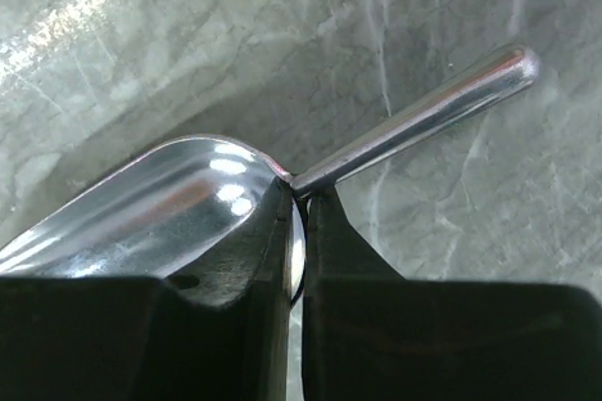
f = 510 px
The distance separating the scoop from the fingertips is 4.1 centimeters.
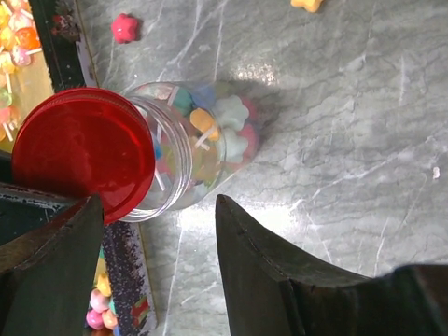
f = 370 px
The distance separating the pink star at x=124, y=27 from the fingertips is 19.5 centimeters.
